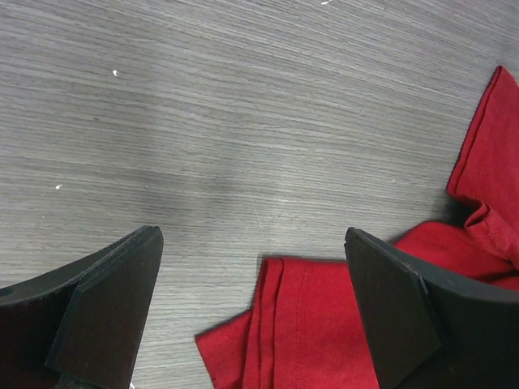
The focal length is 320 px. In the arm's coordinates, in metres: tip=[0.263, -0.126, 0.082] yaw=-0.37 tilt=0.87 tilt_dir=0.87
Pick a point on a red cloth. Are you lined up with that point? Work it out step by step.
Red cloth: at (300, 338)
Going straight down, the gripper lands at: (217, 217)
Error right in the image ≈ 0.058 m
Error up in the image ≈ -0.092 m
Image right, in the arm's axes = (cos(yaw), sin(yaw)) = (cos(-0.37), sin(-0.37)) = (0.932, -0.362)
Image up, in the arm's axes = (-sin(yaw), cos(yaw)) = (0.362, 0.932)
Move = error right × image right + error up × image up = 0.058 × (0.932, -0.362) + (-0.092) × (0.362, 0.932) = (0.021, -0.107) m
Goal = tip + move = (0.263, -0.126) + (0.021, -0.107) = (0.284, -0.233) m
Length of the move = √(0.021² + (-0.107)²) = 0.109 m
Lined up (within 0.02 m)? 0.109 ≥ 0.02, so no
